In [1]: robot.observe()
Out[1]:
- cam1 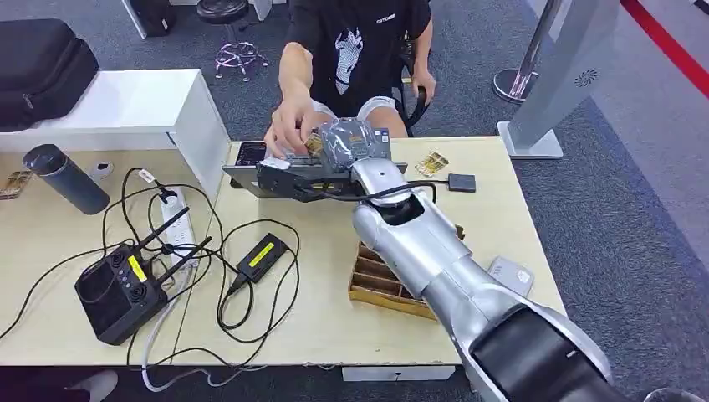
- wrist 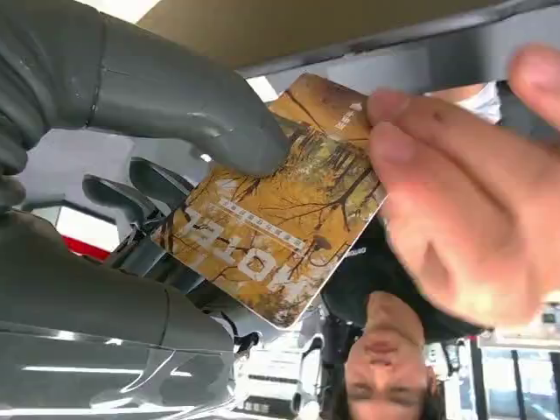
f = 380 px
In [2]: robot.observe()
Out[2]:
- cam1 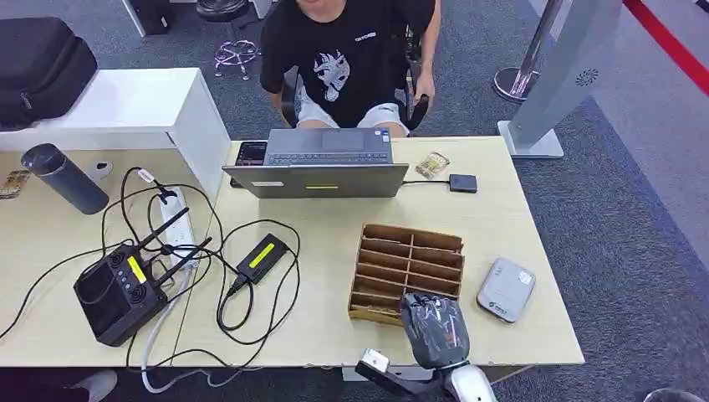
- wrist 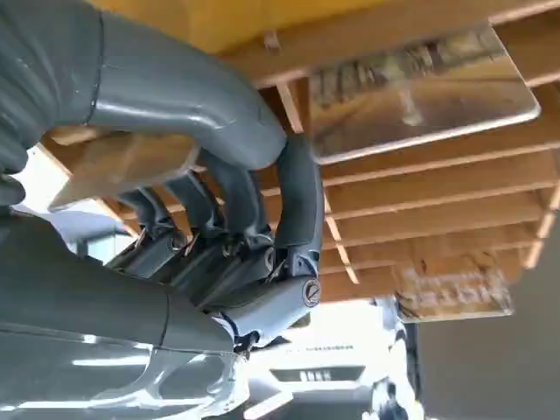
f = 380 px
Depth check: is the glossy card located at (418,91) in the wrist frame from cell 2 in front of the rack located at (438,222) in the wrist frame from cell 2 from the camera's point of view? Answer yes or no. yes
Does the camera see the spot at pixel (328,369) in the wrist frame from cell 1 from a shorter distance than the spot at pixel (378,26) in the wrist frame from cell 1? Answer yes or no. no
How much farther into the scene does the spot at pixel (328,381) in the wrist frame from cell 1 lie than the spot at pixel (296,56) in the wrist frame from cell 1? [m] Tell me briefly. Just about 1.6 metres.
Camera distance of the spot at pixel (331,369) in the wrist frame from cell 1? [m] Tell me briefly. About 1.8 metres from the camera.
